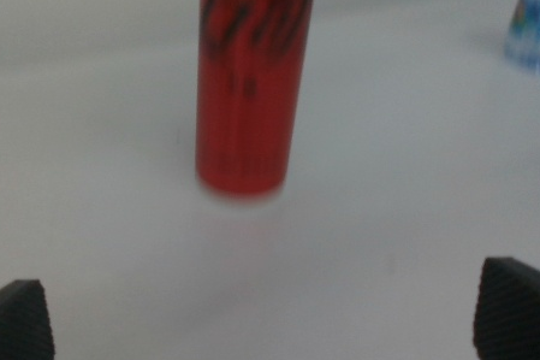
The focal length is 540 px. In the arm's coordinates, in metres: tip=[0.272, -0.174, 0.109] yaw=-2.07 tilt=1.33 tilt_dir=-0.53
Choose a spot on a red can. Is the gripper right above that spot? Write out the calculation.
Red can: pixel (255, 74)
Going straight down, the gripper lands: below the image
Error right in the image ≈ 0.007 m
Error up in the image ≈ 0.163 m
Image right, in the arm's axes = (cos(yaw), sin(yaw)) = (cos(-2.07), sin(-2.07)) = (-0.479, -0.878)
Image up, in the arm's axes = (-sin(yaw), cos(yaw)) = (0.878, -0.479)
Move = error right × image right + error up × image up = 0.007 × (-0.479, -0.878) + 0.163 × (0.878, -0.479) = (0.140, -0.084) m
Goal = tip + move = (0.272, -0.174) + (0.140, -0.084) = (0.412, -0.258) m
Length of the move = √(0.140² + (-0.084)²) = 0.163 m
Lined up (within 0.02 m)? 0.163 ≥ 0.02, so no
